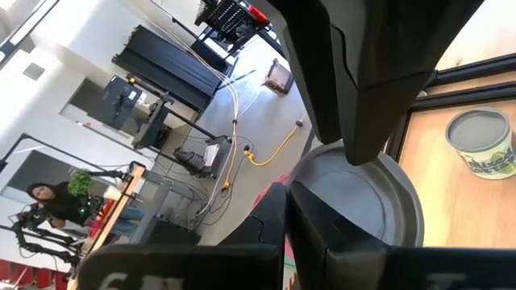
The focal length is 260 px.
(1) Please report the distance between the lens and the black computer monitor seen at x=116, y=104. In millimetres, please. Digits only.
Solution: 2778
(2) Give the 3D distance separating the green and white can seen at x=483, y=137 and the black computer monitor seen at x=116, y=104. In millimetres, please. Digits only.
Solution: 3091
